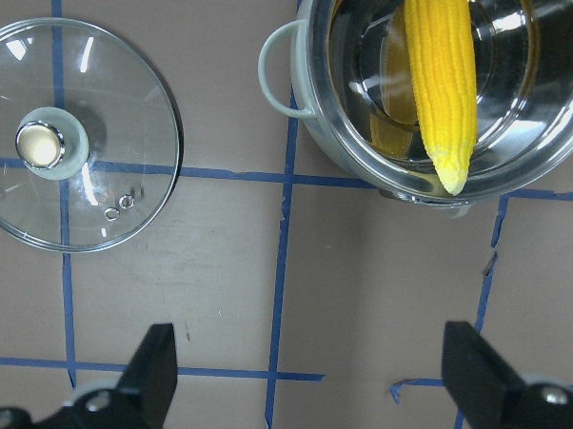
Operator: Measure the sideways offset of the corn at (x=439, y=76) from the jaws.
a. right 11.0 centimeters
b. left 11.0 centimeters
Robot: a
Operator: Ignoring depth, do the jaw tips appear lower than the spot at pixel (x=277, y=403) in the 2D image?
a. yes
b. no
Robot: b
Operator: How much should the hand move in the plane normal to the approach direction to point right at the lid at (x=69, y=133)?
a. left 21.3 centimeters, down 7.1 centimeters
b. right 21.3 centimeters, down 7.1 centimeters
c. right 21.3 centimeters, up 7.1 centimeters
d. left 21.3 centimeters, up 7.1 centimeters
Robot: d
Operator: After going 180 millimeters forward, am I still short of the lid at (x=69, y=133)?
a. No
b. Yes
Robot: b
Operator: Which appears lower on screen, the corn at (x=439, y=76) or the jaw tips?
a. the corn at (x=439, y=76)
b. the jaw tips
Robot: b
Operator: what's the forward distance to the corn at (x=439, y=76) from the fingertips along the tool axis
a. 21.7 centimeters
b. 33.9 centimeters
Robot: a
